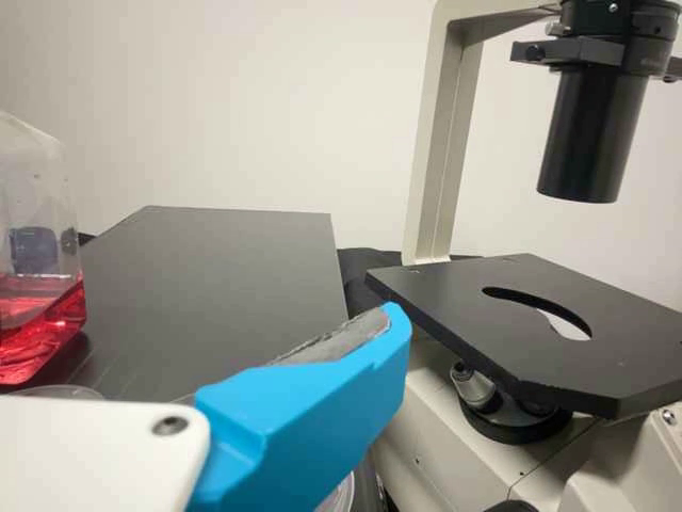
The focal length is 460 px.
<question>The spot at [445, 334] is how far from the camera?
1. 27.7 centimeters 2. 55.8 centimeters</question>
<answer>1.</answer>
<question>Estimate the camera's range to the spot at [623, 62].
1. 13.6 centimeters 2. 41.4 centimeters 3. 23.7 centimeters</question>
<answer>3.</answer>
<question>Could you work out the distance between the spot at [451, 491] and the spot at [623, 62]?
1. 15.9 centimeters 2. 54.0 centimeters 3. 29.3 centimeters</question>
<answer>3.</answer>
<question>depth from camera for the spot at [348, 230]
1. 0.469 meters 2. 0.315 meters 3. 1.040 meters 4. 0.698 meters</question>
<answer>3.</answer>
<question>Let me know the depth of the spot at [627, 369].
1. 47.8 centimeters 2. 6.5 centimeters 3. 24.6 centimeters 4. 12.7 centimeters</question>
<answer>3.</answer>
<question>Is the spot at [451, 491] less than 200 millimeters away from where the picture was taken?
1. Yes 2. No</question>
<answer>2.</answer>
